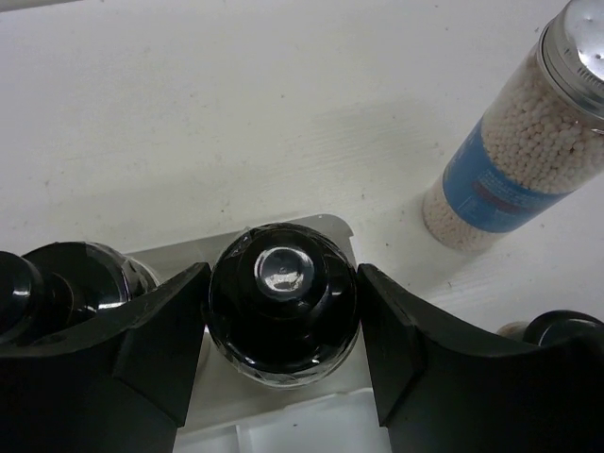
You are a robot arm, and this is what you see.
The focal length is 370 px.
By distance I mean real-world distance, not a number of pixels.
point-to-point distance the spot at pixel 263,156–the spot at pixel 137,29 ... 18cm
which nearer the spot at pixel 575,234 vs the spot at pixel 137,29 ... the spot at pixel 575,234
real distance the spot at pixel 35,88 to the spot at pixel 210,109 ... 15cm
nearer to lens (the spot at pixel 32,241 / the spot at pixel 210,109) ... the spot at pixel 32,241
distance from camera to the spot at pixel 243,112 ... 30cm
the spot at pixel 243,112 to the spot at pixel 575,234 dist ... 27cm
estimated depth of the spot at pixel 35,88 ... 31cm
